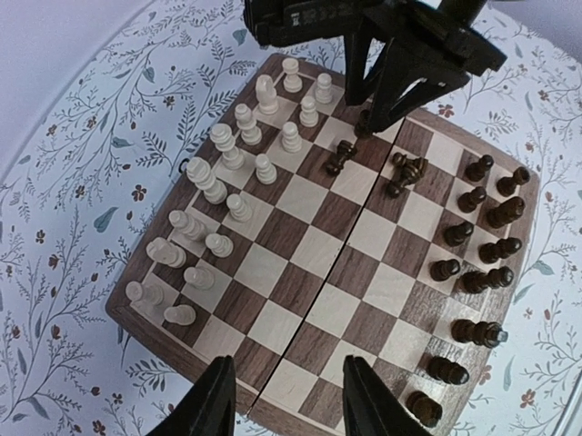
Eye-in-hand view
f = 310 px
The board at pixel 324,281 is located 12.1 cm from the end effector's fingertips.
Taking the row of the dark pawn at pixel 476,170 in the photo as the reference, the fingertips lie below it.
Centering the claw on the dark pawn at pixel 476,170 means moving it 14.9 cm right and 2.6 cm up.
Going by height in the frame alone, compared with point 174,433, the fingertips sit higher.
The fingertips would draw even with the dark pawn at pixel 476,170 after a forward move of 14.7 cm.
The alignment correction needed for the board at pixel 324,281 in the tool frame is 2.4 cm right and 4.6 cm down.
